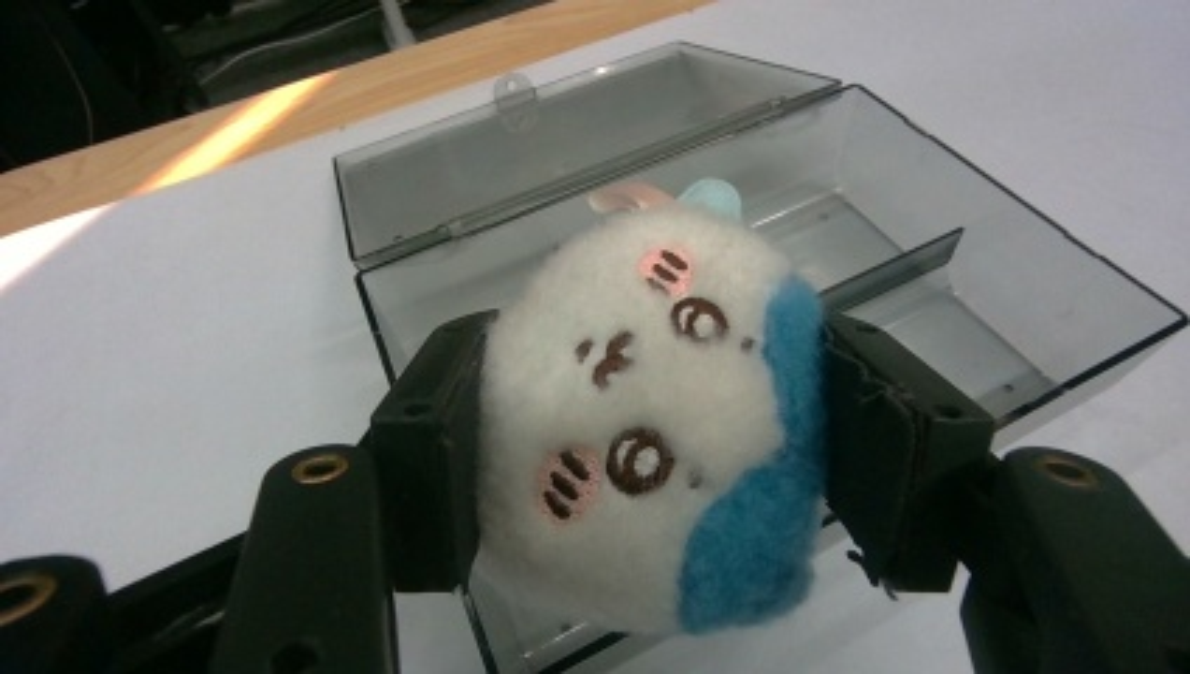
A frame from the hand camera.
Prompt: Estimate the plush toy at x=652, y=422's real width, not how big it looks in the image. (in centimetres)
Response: 4 cm.

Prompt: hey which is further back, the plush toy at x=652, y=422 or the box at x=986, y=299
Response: The box.

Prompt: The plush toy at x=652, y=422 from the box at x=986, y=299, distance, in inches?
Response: 7 in.

